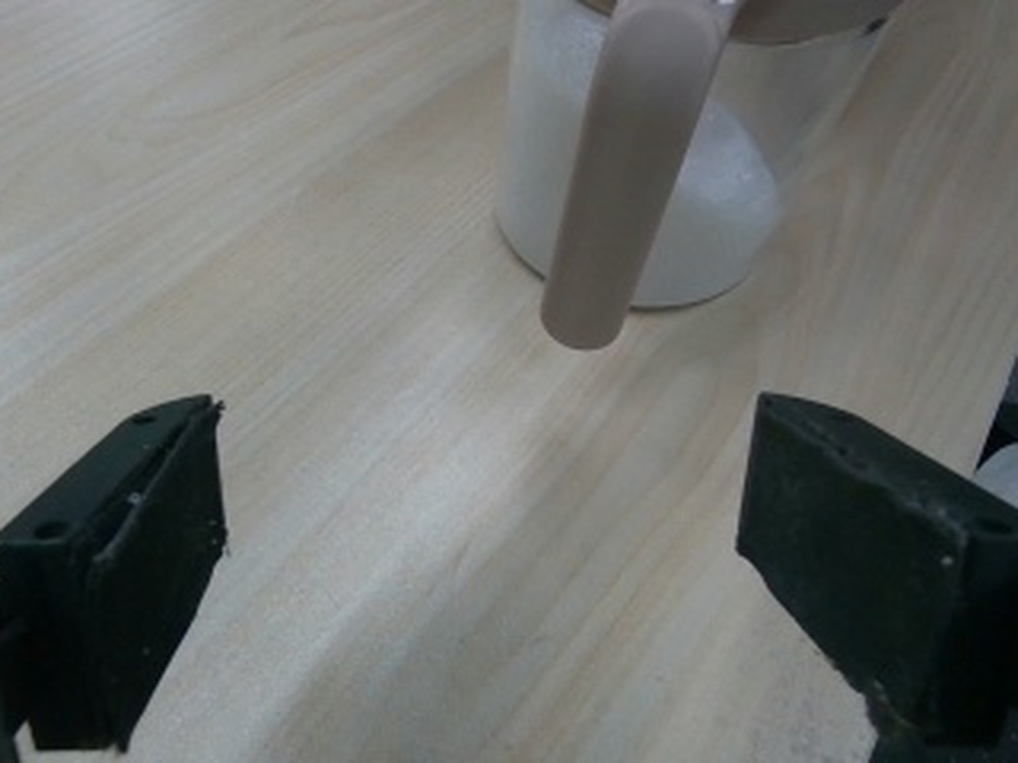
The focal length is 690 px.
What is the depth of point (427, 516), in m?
0.15
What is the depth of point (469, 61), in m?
0.26
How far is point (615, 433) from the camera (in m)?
0.17
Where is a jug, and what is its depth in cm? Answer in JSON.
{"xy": [660, 135], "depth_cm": 11.4}
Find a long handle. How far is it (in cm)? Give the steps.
Position in the image: (637, 176)
Edges: (579, 147), (672, 180)
Size in the image = sqrt((672 - 579)^2 + (180 - 147)^2) = 99 px
True size ≈ 1.7 cm
Distance = focal length * true size / size in the image = 690 * 1.7 / 99 = 11.8 cm
